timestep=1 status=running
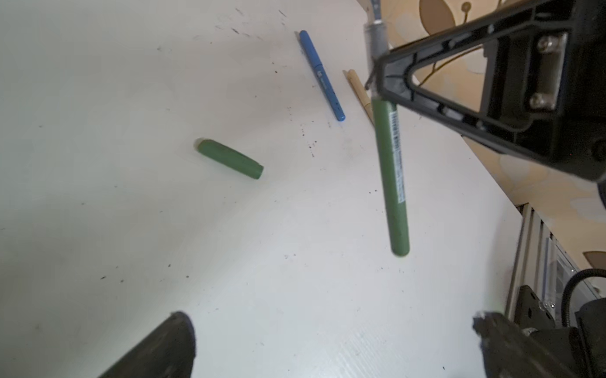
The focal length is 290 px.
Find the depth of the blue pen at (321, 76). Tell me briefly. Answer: The camera is 384 millimetres from the blue pen at (321, 76).
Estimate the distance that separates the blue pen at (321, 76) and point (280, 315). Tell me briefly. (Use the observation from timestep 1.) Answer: That's roughly 276 millimetres.
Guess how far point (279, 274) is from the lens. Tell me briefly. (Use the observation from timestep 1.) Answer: 262 millimetres.
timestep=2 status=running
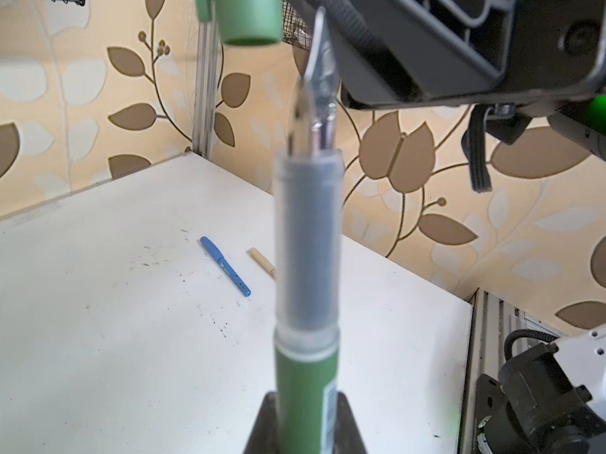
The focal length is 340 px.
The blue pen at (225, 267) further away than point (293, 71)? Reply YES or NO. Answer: NO
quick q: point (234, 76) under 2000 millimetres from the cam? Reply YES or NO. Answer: YES
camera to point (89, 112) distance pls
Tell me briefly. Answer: Roughly 599 millimetres from the viewpoint.
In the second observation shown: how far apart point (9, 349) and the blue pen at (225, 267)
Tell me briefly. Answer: Close to 270 millimetres.
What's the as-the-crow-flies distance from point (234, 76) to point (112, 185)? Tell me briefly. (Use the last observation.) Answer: Close to 351 millimetres.
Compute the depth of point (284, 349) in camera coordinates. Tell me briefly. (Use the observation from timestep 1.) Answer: Estimated at 241 millimetres.
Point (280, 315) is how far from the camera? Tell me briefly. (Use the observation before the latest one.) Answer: Roughly 250 millimetres.
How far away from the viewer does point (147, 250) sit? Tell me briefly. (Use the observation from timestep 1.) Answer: 226 millimetres.
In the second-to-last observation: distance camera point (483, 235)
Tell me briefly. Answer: 430 millimetres from the camera.
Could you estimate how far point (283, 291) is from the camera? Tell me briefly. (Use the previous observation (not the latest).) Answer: It's 258 millimetres away.
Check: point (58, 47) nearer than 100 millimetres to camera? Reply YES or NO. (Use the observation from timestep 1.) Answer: NO
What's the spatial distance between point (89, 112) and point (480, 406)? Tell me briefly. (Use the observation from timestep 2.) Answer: Looks like 762 millimetres.
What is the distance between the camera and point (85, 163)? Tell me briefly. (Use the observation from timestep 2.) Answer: Its depth is about 633 millimetres.
